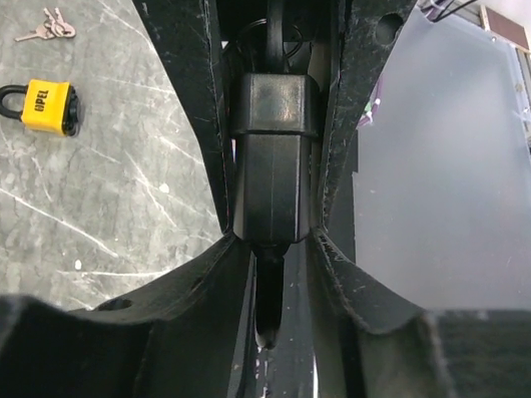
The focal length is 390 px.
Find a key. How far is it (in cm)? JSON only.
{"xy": [41, 31], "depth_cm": 40.4}
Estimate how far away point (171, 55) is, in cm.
10.2
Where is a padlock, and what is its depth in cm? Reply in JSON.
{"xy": [52, 105], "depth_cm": 35.6}
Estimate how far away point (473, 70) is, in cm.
72.3
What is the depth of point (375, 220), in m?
0.50
